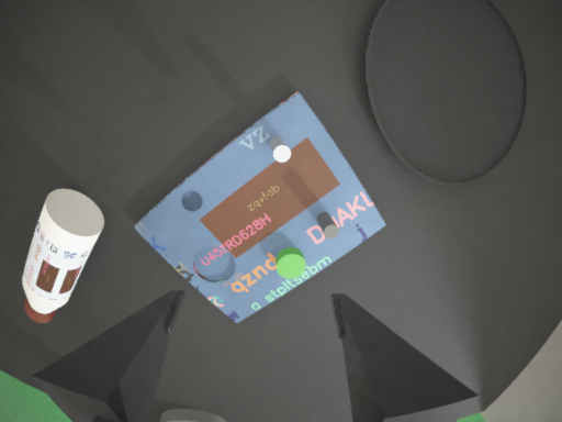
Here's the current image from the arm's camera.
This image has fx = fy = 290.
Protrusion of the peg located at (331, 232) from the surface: 2.0 cm
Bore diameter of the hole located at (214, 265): 3.0 cm
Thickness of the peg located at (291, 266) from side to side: 1.9 cm
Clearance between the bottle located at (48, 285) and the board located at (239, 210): 2.1 cm
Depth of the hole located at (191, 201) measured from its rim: 0.5 cm
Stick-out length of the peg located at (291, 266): 0.9 cm
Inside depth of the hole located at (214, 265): 0.3 cm
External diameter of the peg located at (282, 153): 0.8 cm
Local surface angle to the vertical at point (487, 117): 90°
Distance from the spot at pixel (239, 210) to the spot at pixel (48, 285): 14.5 cm
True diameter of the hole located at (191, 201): 1.4 cm
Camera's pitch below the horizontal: 67°
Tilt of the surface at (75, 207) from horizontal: 90°
